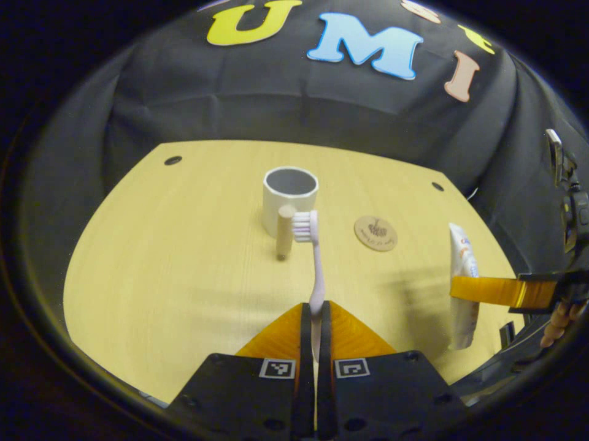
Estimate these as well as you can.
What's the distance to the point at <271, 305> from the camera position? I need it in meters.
It's about 0.261 m away.

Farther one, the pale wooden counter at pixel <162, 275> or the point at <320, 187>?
The point at <320, 187> is the more distant one.

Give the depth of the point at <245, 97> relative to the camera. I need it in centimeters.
Around 57.8 cm.

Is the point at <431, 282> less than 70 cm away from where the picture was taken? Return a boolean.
True

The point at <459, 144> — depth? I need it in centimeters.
Depth: 55.4 cm.

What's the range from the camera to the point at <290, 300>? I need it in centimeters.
Its depth is about 27.1 cm.

